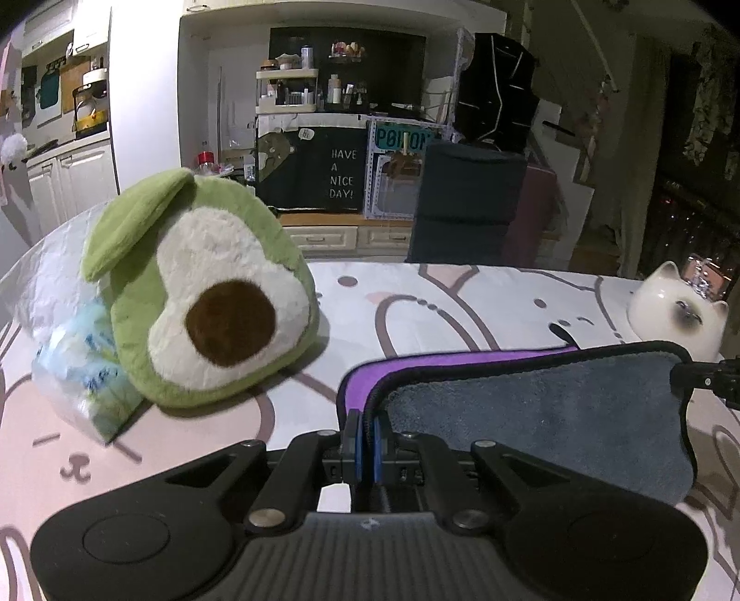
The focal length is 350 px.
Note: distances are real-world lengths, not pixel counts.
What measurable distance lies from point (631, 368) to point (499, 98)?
1.85 meters

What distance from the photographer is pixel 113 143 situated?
4.175 ft

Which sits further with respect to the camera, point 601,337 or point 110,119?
point 110,119

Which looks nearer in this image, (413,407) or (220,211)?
(413,407)

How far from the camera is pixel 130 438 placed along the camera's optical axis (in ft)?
0.73

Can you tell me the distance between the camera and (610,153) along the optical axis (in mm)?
2038

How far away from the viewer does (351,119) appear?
155.6 centimetres

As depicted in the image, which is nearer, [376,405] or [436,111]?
[376,405]

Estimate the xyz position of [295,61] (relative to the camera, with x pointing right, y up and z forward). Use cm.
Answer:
(-38.6, 145.3, 135.4)

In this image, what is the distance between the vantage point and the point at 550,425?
0.601 feet

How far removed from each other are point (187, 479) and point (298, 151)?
1921 millimetres

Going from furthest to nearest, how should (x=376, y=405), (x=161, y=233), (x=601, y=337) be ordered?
1. (x=601, y=337)
2. (x=161, y=233)
3. (x=376, y=405)

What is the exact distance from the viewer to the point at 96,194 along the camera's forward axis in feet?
4.75

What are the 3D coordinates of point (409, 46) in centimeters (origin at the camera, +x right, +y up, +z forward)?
(24.6, 178.4, 154.5)

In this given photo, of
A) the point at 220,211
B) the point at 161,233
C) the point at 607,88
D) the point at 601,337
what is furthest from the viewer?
the point at 607,88

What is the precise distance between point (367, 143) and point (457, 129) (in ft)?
1.60

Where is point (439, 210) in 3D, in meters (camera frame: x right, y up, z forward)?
(0.224, 0.406, 1.036)

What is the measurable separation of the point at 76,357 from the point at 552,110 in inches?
89.64

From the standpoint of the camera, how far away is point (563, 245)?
7.100 feet

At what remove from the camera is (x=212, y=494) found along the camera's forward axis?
0.07 m

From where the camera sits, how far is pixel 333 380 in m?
0.30

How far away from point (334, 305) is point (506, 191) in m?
0.93

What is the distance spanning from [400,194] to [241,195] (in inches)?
68.10
